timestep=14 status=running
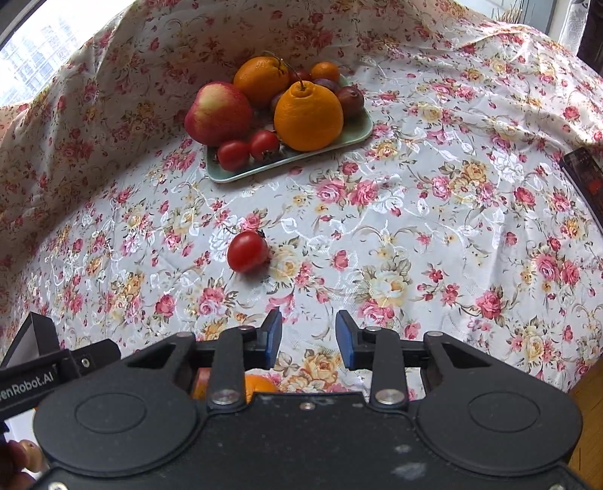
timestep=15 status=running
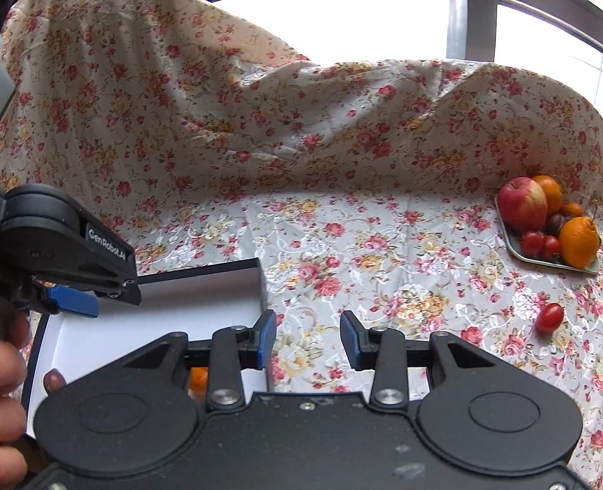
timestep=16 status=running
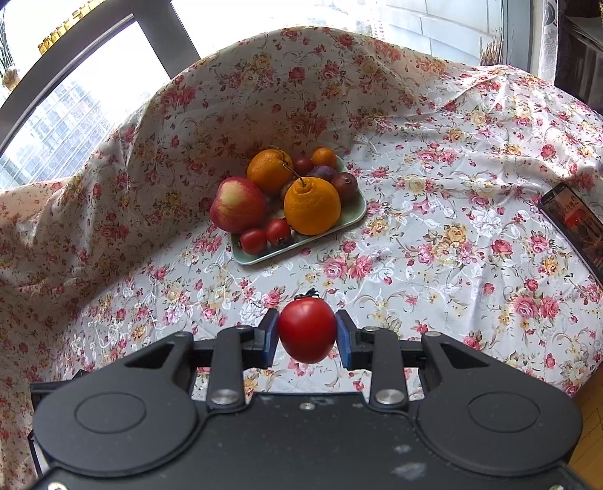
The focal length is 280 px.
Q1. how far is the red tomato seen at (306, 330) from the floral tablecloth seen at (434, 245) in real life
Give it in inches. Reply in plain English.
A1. About 9.0 in, straight-line.

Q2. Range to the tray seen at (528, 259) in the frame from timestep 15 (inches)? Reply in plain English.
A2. Approximately 10.8 in.

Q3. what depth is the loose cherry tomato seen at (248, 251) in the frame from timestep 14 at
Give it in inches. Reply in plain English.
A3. Depth: 8.6 in.

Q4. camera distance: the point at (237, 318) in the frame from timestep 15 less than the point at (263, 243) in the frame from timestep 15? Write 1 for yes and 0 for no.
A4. 1

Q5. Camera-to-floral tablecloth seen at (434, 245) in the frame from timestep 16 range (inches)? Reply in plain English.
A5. The depth is 11.6 in.

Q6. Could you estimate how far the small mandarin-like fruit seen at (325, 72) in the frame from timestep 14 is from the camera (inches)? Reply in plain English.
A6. That's 11.5 in.

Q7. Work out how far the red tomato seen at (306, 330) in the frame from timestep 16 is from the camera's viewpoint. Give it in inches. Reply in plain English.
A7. I'd estimate 4.7 in.

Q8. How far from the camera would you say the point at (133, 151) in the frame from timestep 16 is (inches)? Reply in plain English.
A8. 13.3 in.

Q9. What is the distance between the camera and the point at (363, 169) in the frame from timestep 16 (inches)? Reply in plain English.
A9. I'd estimate 15.5 in.

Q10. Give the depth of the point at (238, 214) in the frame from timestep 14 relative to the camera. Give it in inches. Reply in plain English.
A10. Around 10.4 in.

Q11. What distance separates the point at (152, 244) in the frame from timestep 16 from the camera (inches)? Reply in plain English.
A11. Roughly 17.2 in from the viewpoint.

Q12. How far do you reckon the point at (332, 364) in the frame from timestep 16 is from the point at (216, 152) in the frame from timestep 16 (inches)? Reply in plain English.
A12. Somewhere around 12.7 in.

